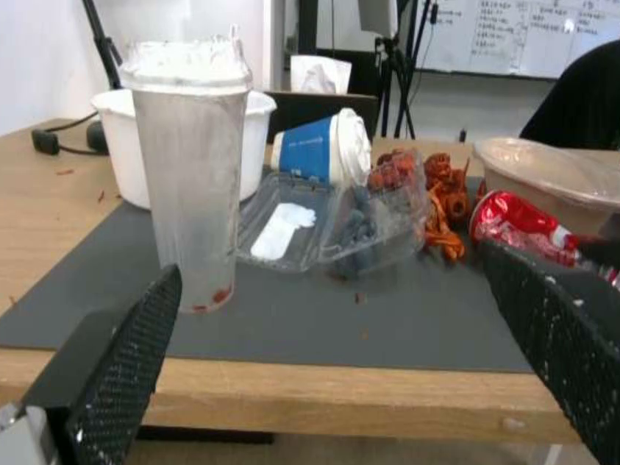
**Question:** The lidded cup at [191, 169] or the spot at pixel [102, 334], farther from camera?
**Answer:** The lidded cup at [191, 169]

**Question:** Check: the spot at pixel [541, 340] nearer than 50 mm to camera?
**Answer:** No

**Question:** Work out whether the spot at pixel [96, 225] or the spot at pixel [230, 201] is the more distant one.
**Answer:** The spot at pixel [96, 225]

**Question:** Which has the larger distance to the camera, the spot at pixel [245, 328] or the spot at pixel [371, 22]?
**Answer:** The spot at pixel [371, 22]

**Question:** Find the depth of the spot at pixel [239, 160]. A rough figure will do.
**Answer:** 264 mm

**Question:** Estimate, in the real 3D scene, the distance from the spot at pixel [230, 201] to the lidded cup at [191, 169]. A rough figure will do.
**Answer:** 36 mm

